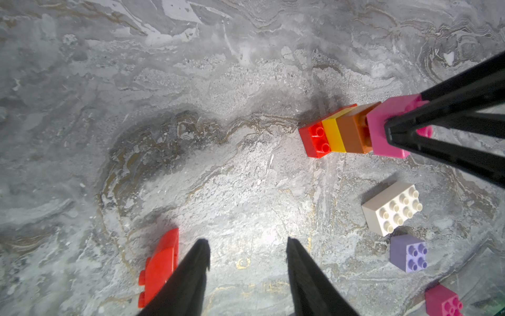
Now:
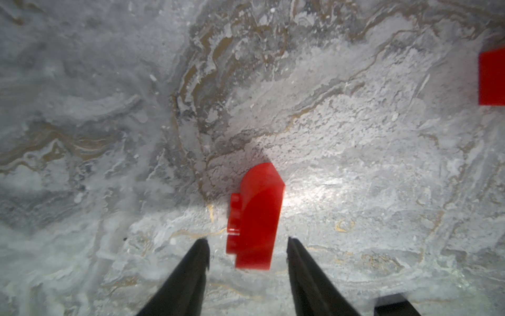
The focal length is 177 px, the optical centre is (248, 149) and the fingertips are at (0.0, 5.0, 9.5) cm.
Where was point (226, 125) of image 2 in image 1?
[141, 208]
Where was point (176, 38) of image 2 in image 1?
[99, 158]
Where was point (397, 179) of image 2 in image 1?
[272, 221]
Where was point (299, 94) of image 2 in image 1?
[191, 179]
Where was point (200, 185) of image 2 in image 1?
[123, 255]
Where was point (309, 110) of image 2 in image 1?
[200, 187]
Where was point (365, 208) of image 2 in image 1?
[255, 247]
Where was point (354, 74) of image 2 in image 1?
[225, 161]
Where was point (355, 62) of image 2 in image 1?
[225, 155]
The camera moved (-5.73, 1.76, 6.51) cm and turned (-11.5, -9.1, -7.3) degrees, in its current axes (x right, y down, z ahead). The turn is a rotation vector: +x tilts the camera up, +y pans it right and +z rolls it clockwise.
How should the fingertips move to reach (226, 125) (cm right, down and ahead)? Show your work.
In image 1: (141, 208)
Lens distortion: small
With the camera's turn undone = (141, 208) rotated by (11.5, 9.1, 7.3) degrees = (176, 157)
Disparity in x = 176 - 226 = -50 px
Pixels from centre = 176 - 248 = -72 px
Depth = (focal length × move right - pixels from centre × move ahead) / disparity = (177 × (-5.73) - (-72) × 6.51) / (-50) = (-1014.21 - (-468.72)) / (-50) = -545.49 / (-50) = 10.9 cm
Right of the camera = (x - centre x) × depth / focal length = (226 - 248) × 10.9 / 177 = -1.4 cm
Down from the camera = (y - centre y) × depth / focal length = (125 - 149) × 10.9 / 177 = -1.5 cm
From the fingertips = (right, down, depth) - fingertips = (-1.4, -1.5, 10.9) - (0.0, 5.0, 9.5) = (-1.4, -6.5, 1.4) cm
Between the fingers? no
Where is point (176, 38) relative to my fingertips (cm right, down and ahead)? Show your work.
In image 1: (99, 158)
Lens distortion: small, but non-square pixels can throw off triangulation
Estimated depth ≈ 9.4 cm
Right of the camera ≈ -3.8 cm
Down from the camera ≈ -5.5 cm
From the fingertips = (right, down, depth) - fingertips = (-3.8, -5.5, 9.4) - (0.0, 5.0, 9.5) = (-3.8, -10.5, -0.1) cm
Between the fingers? no
